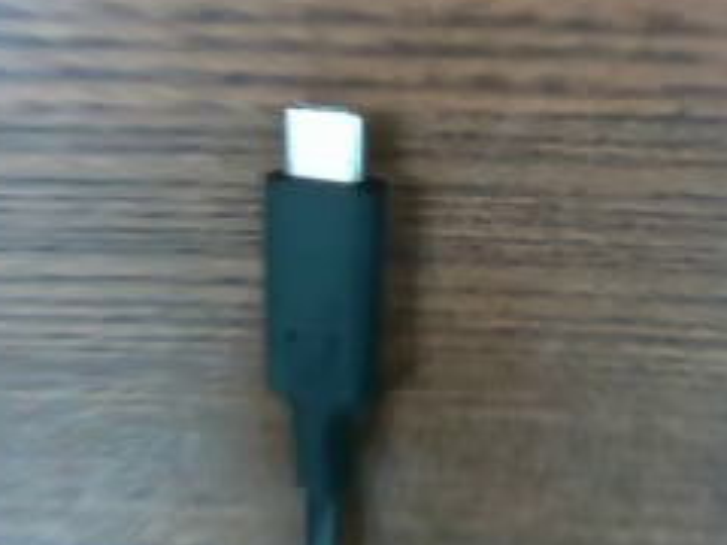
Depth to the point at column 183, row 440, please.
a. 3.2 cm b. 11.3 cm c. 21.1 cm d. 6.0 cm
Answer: b. 11.3 cm
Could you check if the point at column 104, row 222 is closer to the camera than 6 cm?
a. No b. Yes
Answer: a. No
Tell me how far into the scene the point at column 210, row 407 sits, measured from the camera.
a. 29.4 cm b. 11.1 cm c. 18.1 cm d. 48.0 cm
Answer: b. 11.1 cm
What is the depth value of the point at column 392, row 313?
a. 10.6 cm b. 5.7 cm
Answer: a. 10.6 cm
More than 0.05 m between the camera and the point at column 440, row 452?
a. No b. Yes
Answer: b. Yes
